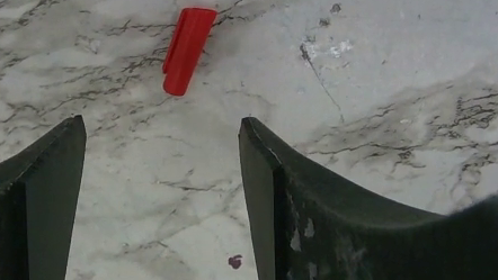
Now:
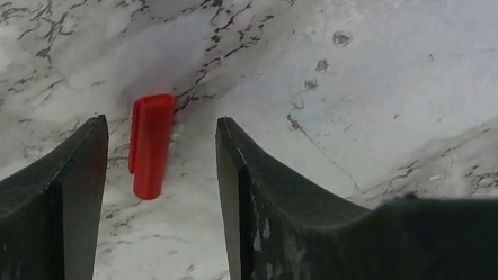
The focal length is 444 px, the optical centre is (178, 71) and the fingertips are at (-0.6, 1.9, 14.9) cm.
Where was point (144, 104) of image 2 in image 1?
[189, 14]
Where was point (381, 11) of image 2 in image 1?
out of view
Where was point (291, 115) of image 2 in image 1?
[303, 46]
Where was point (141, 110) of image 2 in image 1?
[185, 19]
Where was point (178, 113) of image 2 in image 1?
[214, 27]
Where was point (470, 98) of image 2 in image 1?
[442, 57]
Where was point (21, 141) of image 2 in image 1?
[76, 29]
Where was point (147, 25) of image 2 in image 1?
out of view
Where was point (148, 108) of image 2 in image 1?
[193, 16]
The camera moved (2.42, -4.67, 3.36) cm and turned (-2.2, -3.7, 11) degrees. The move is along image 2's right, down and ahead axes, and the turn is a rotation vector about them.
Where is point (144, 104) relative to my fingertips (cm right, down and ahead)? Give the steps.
In image 1: (189, 14)
Lens distortion: small
Without the rotation = (189, 14) rotated by (2.2, 3.7, -11) degrees = (205, -7)
Disparity in y = -7 - 104 = -111 px
Pixels from centre = -7 - 71 = -78 px
Depth = (focal length * move down - pixels from centre * move ahead) / disparity = (444 * (-4.67) - (-78) * 3.36) / (-111) = (-2073.48 - (-262.08)) / (-111) = -1811.4 / (-111) = 16.3 cm
Right of the camera = (x - centre x) * depth / focal length = (144 - 178) * 16.3 / 444 = -1.2 cm
Down from the camera = (y - centre y) * depth / focal length = (104 - 71) * 16.3 / 444 = 1.2 cm
From the fingertips = (right, down, depth) - fingertips = (-1.2, 1.2, 16.3) - (-0.6, 1.9, 14.9) = (-0.6, -0.7, 1.4) cm
Would the fingertips close on that exact spot? maybe
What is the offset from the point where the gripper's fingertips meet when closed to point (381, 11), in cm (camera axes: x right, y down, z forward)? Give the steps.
In image 1: out of view, so can't triangulate
Estimated depth ~ 14.4 cm
Right of the camera = (x - centre x) * depth / focal length = (381 - 178) * 14.4 / 444 = 6.6 cm
Down from the camera = (y - centre y) * depth / focal length = (11 - 71) * 14.4 / 444 = -1.9 cm
From the fingertips = (right, down, depth) - fingertips = (6.6, -1.9, 14.4) - (-0.6, 1.9, 14.9) = (7.2, -3.8, -0.5) cm
Would the fingertips close on that exact spot? no
